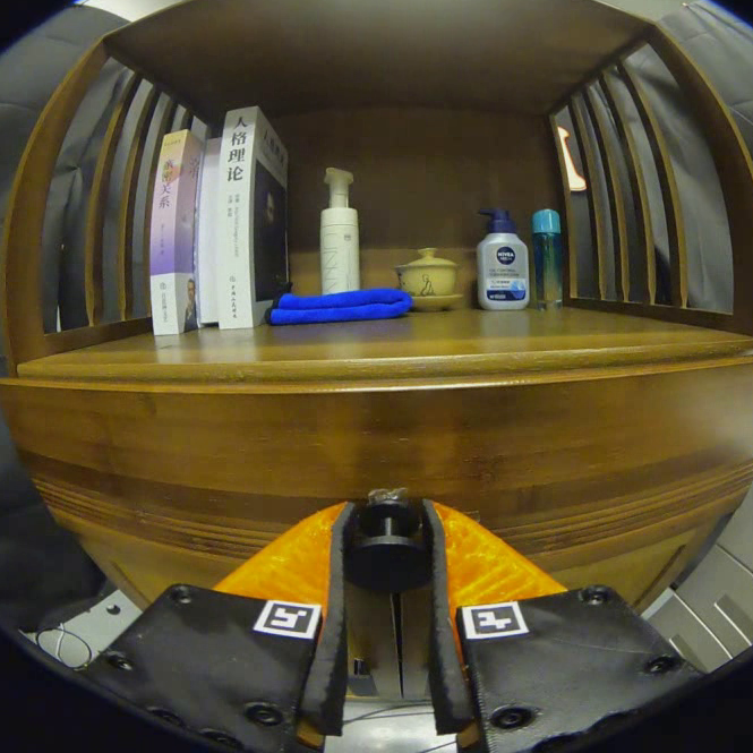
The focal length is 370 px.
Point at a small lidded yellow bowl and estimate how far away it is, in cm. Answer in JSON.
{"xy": [430, 277], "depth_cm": 40.3}
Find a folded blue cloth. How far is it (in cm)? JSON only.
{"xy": [341, 306], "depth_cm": 34.3}
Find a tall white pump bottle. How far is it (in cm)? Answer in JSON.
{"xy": [340, 234], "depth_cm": 38.0}
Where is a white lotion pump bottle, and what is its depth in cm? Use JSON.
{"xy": [503, 261], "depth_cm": 40.3}
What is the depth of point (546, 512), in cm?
15.8
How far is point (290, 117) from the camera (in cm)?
43.0
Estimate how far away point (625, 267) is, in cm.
34.5
